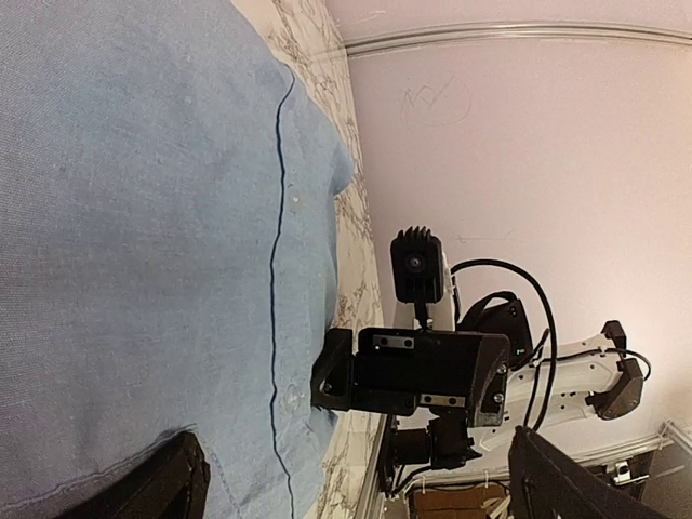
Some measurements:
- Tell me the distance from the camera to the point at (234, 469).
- 13.8cm.
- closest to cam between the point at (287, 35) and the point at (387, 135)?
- The point at (287, 35).
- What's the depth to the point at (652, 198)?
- 62.1cm.
